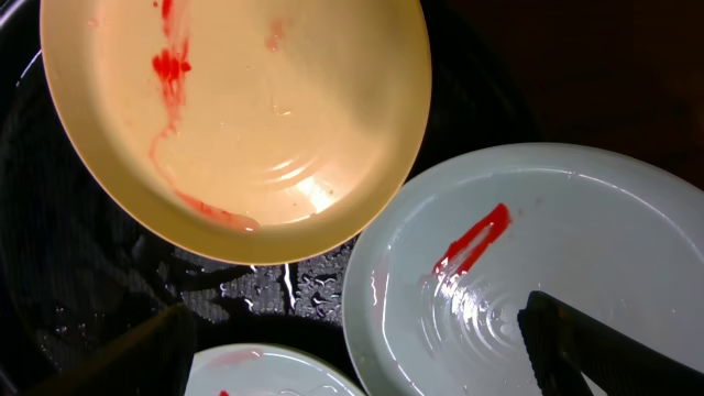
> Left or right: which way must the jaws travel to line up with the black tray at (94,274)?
left
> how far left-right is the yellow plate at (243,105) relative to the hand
left by 5.5 centimeters
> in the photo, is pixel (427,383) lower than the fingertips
yes
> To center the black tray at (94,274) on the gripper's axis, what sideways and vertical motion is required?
left by 16.8 centimeters / down by 7.2 centimeters
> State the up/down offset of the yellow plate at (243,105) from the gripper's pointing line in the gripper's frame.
up by 3.8 centimeters
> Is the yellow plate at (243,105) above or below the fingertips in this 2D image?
above
